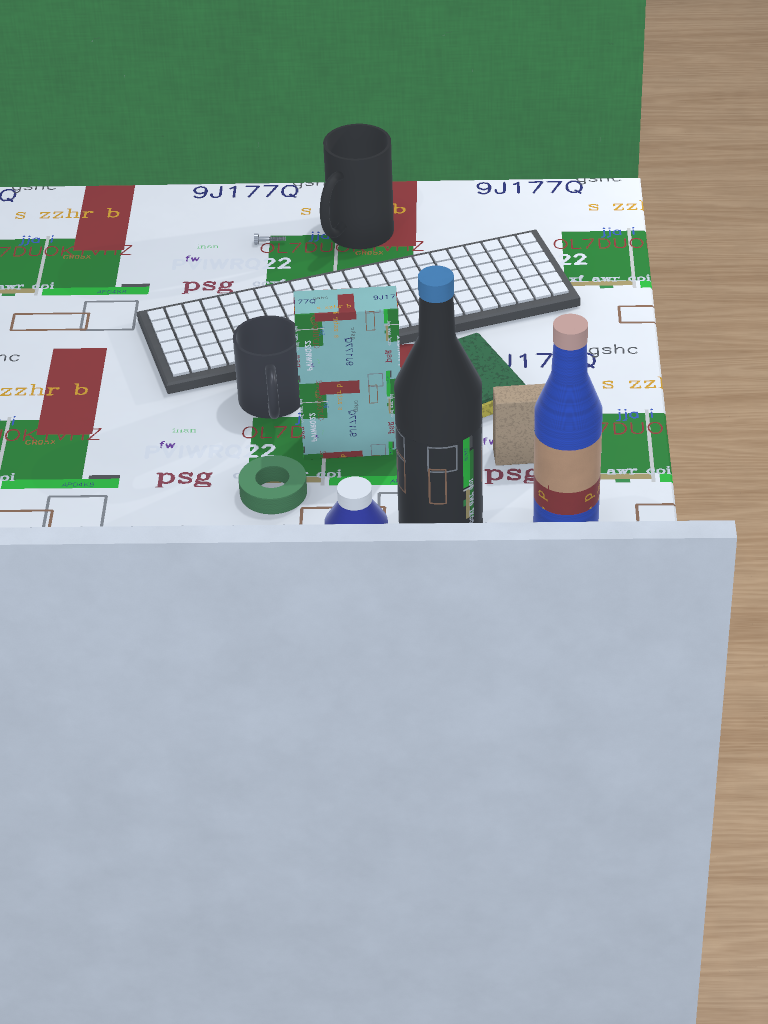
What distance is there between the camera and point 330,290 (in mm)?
2262

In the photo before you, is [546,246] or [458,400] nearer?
[458,400]

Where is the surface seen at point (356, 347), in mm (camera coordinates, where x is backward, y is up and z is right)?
(-2263, 151, -25)

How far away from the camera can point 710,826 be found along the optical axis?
206.6 centimetres

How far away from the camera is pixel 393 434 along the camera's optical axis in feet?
7.653

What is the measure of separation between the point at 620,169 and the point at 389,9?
33.9 cm

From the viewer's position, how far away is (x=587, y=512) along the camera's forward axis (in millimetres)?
2220

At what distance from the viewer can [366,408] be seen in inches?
90.96

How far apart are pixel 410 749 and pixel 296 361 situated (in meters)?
0.505

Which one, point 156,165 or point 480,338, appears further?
point 156,165

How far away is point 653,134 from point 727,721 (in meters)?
1.351

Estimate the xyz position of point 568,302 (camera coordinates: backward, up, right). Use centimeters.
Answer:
(-251.1, 21.3, 18.8)

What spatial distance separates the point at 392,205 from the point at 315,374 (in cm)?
38.8

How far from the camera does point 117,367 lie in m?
2.466

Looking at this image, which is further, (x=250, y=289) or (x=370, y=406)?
(x=250, y=289)

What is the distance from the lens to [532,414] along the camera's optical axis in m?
2.294

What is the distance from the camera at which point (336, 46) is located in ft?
9.084
